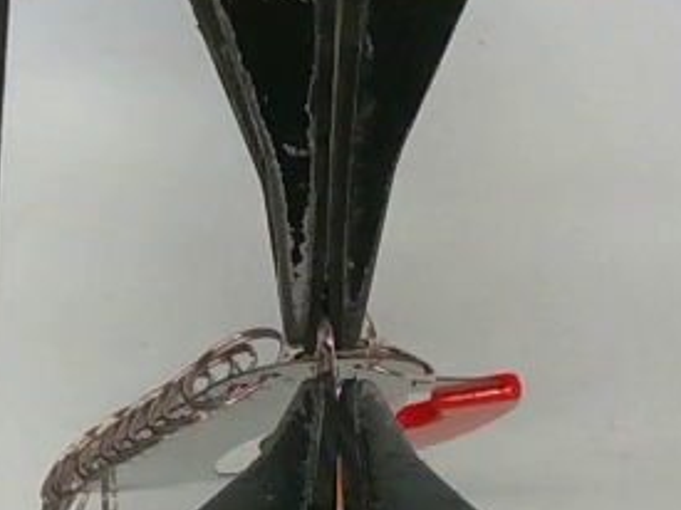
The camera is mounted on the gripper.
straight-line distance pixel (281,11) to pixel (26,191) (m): 0.287
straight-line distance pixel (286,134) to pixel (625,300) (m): 0.333
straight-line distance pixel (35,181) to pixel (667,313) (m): 0.283
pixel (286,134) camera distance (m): 0.138
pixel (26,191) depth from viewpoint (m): 0.388
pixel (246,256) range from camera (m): 0.402
